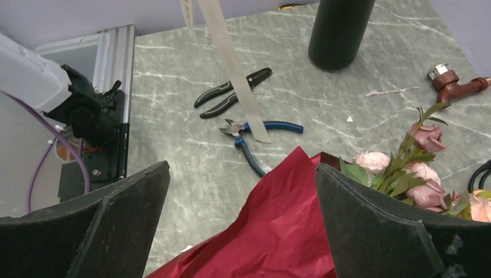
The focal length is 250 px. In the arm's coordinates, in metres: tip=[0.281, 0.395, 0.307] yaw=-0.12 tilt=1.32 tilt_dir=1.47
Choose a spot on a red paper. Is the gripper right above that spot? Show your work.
Red paper: at (278, 232)
Spot straight below the gripper: (259, 218)
Offset right in the picture ≈ 0.023 m
Offset up in the picture ≈ -0.017 m
Picture right, in the arm's axes = (cos(yaw), sin(yaw)) = (cos(-0.12), sin(-0.12)) = (0.993, -0.120)
Picture up, in the arm's axes = (-sin(yaw), cos(yaw)) = (0.120, 0.993)
Move = offset right × picture right + offset up × picture up = 0.023 × (0.993, -0.120) + (-0.017) × (0.120, 0.993) = (0.021, -0.020) m
New position = tip + move = (0.281, 0.395) + (0.021, -0.020) = (0.302, 0.375) m
Length of the move = √(0.021² + (-0.020)²) = 0.029 m
Lined up (within 0.02 m)? 0.029 ≥ 0.02, so no
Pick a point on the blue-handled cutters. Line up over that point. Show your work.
Blue-handled cutters: at (282, 125)
Spot straight below the gripper: (259, 218)
Offset right in the picture ≈ 0.040 m
Offset up in the picture ≈ 0.176 m
Picture right, in the arm's axes = (cos(yaw), sin(yaw)) = (cos(-0.12), sin(-0.12)) = (0.993, -0.120)
Picture up, in the arm's axes = (-sin(yaw), cos(yaw)) = (0.120, 0.993)
Move = offset right × picture right + offset up × picture up = 0.040 × (0.993, -0.120) + 0.176 × (0.120, 0.993) = (0.061, 0.170) m
New position = tip + move = (0.281, 0.395) + (0.061, 0.170) = (0.342, 0.565) m
Length of the move = √(0.061² + 0.170²) = 0.181 m
Lined up already (within 0.02 m)? 0.181 ≥ 0.02, so no
